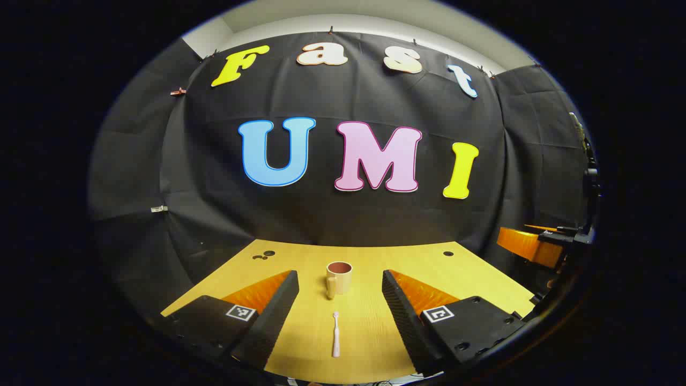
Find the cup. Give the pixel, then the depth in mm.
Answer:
(339, 277), 403 mm

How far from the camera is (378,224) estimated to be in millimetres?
725

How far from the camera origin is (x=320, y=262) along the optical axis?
599 millimetres

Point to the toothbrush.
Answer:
(336,335)

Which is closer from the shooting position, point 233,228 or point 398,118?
point 398,118

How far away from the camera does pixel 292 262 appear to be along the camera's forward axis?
582 millimetres

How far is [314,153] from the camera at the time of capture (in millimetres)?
618

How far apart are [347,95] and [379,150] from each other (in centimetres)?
27.4

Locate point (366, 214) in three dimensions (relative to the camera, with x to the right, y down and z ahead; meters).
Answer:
(0.103, 0.080, 0.707)

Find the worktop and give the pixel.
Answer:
[482, 279]

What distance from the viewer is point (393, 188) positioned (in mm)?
665

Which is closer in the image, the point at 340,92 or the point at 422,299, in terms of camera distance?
the point at 422,299

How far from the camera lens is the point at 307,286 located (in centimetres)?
44.9

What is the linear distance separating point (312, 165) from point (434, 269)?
2.154 ft

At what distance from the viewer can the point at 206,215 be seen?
24.35 inches

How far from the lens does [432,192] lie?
0.671 metres

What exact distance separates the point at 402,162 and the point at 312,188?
37.4 cm

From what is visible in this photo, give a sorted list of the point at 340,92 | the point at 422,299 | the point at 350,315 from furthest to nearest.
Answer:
the point at 340,92 > the point at 350,315 > the point at 422,299

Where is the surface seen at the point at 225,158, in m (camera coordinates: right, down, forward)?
(-0.493, -0.191, 0.595)

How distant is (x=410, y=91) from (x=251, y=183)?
2.620ft
